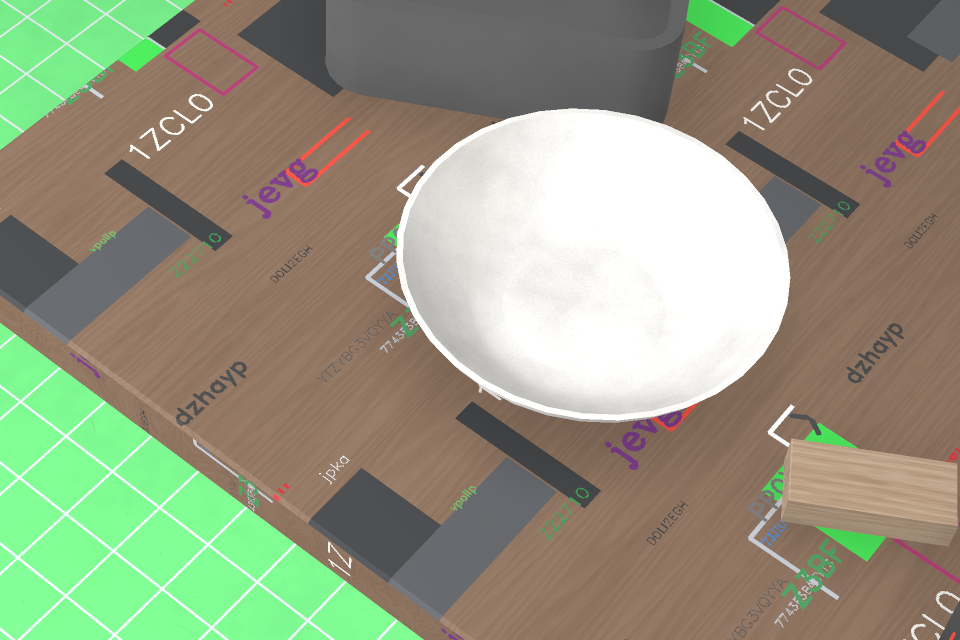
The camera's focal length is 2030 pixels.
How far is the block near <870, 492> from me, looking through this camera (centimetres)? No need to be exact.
approx. 90cm
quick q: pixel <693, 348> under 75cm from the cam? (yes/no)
no
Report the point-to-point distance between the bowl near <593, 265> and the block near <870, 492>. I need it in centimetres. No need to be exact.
approx. 18cm
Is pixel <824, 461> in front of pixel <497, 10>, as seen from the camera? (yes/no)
yes
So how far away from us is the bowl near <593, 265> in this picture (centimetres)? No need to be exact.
approx. 99cm
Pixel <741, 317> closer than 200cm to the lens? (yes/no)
yes
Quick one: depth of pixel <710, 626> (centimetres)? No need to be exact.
approx. 88cm
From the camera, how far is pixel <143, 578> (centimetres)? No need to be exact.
approx. 177cm
